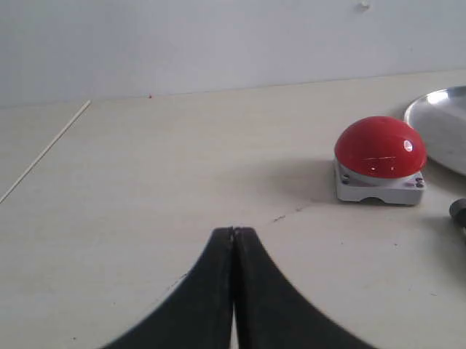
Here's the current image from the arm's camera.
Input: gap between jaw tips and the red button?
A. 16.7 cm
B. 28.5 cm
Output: B
